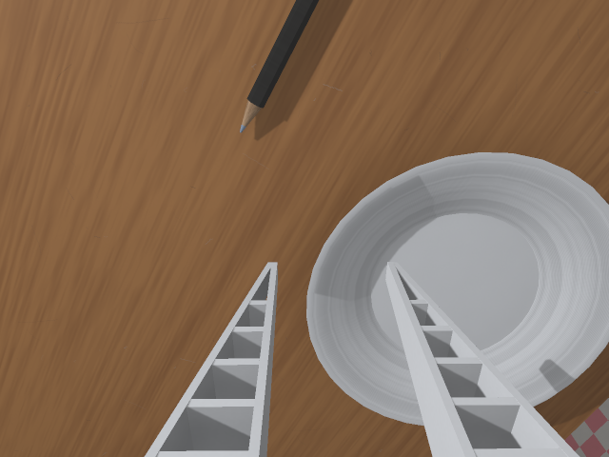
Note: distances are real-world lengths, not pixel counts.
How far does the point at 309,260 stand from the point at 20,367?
0.593 ft

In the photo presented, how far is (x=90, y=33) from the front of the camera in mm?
185

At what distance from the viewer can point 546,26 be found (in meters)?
0.183

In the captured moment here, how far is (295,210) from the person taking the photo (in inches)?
8.49

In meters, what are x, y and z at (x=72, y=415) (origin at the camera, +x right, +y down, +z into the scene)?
(-0.141, 0.114, 0.269)

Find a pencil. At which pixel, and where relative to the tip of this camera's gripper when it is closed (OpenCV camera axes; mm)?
(278, 58), offset (-19, -83, 49)

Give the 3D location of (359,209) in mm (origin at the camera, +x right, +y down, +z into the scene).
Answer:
(24, -8, 193)

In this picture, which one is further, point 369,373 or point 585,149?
point 369,373

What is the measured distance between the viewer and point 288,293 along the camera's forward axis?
0.234 m

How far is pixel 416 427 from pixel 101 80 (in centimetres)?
25.6

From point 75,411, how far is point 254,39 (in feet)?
0.783

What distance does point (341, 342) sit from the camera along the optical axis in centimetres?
22.8

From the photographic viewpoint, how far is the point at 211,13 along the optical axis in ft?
0.597

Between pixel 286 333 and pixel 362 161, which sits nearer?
pixel 362 161

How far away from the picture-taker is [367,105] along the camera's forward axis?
19.6 cm

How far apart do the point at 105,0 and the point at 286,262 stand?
5.52 inches

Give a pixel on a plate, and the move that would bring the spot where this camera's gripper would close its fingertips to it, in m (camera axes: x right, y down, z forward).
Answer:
[480,268], offset (0.080, 0.007, 0.090)

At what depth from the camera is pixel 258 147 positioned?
0.668 feet

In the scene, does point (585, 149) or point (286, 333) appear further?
point (286, 333)
